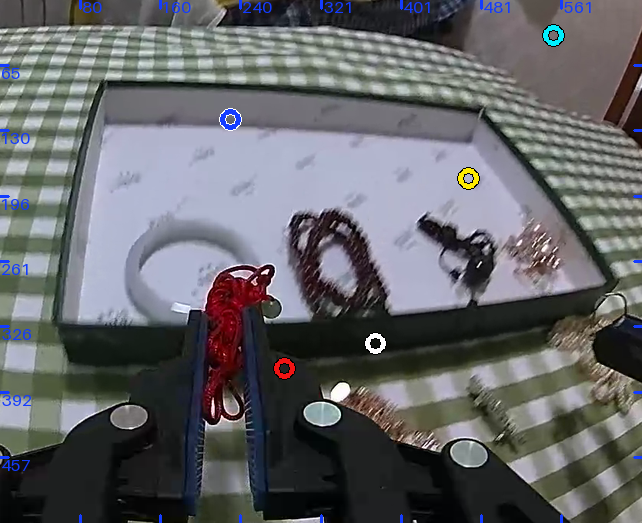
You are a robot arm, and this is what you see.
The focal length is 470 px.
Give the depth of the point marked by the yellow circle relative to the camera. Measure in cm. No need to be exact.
Approximately 38cm.
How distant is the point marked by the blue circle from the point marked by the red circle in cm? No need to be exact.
Approximately 28cm.
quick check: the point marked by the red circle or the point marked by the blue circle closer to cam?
The point marked by the red circle.
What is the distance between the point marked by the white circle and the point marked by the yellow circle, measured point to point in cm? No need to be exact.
Approximately 21cm.
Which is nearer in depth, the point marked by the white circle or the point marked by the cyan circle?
The point marked by the white circle.
